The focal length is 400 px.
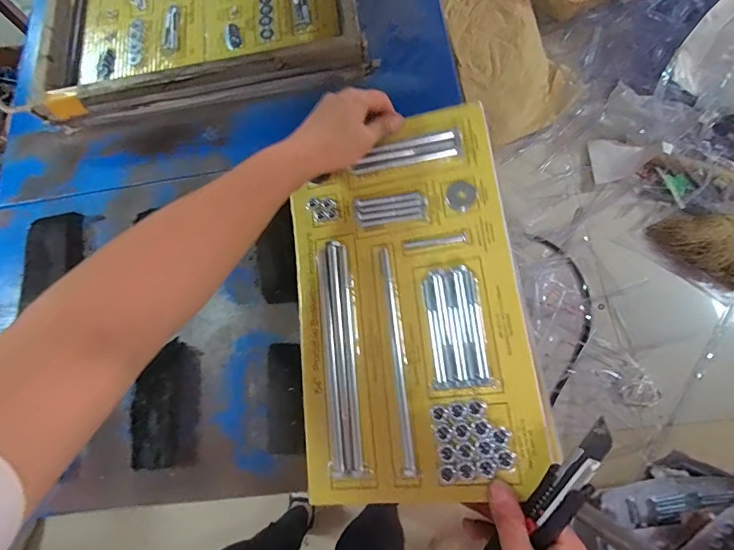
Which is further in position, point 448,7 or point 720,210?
point 448,7

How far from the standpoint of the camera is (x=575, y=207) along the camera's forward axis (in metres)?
1.512

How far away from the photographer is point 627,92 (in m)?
1.497

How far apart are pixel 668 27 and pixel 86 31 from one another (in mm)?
2017

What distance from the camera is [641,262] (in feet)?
4.573

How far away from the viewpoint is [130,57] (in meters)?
0.598

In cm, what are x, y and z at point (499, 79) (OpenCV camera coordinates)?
(53.8, -79.3, 161.0)

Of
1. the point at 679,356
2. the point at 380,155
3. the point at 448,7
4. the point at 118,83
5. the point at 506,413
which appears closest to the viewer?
the point at 506,413

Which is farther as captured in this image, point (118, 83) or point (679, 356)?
point (679, 356)

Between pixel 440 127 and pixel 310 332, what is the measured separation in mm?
266

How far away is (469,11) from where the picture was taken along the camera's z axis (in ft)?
5.692

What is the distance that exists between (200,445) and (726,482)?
122.0cm

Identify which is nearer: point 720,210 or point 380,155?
point 380,155

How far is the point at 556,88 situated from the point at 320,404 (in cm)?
177.9

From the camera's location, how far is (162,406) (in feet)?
1.505

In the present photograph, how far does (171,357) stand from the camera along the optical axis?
18.57 inches

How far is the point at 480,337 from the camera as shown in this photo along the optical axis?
370 millimetres

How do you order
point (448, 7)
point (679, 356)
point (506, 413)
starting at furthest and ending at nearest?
point (448, 7), point (679, 356), point (506, 413)

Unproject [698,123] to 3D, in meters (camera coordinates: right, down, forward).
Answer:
(1.205, -0.553, 1.441)

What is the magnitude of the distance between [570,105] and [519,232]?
65.5 centimetres

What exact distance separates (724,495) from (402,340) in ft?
3.656

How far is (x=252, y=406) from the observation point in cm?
46.0

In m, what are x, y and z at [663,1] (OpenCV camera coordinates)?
(1.225, -1.131, 1.639)
